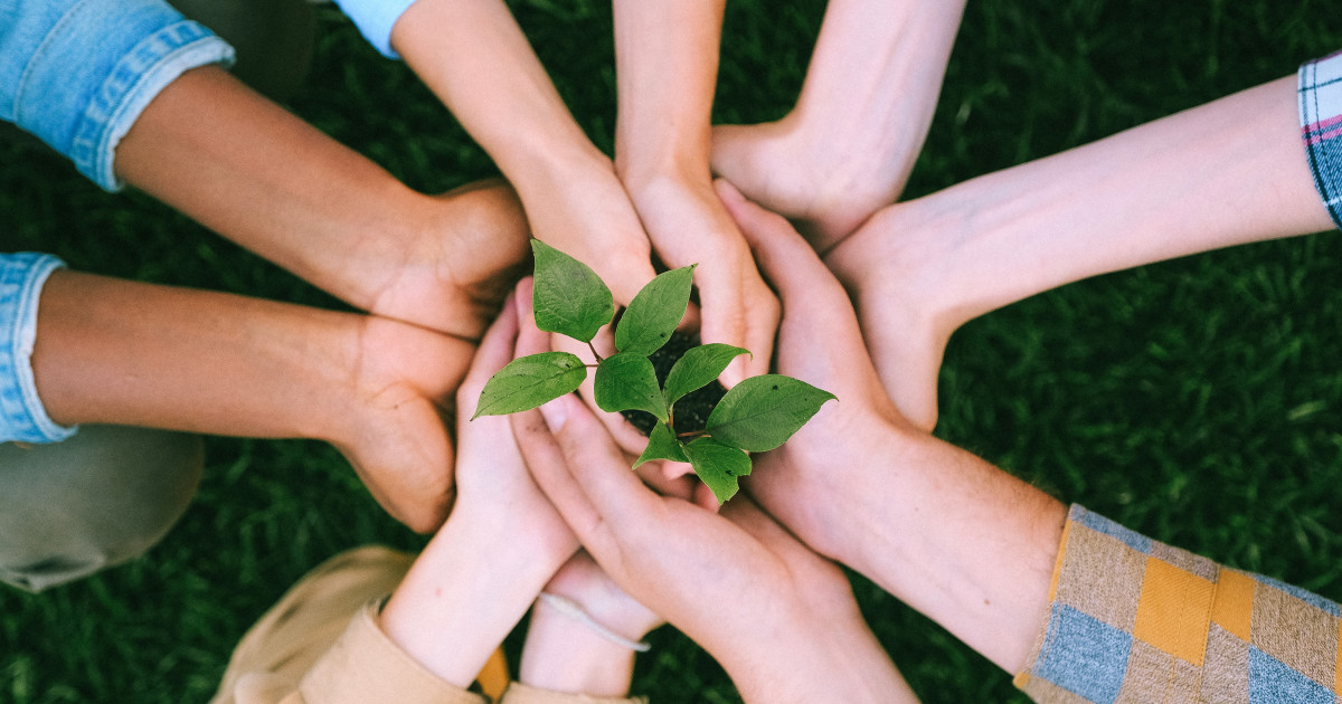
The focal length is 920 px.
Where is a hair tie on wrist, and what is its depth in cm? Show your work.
Pixel: (591, 621)
Edge pixels: (541, 592), (645, 652)
Size in the image = sqrt((645 - 541)**2 + (652 - 592)**2) = 120 px
True size ~ 6.0 cm
Distance from the camera = focal length * true size / size in the image = 920 * 6.0 / 120 = 46.0 cm
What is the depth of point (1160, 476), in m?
0.570
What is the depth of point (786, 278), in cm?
42.2
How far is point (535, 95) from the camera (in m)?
0.423
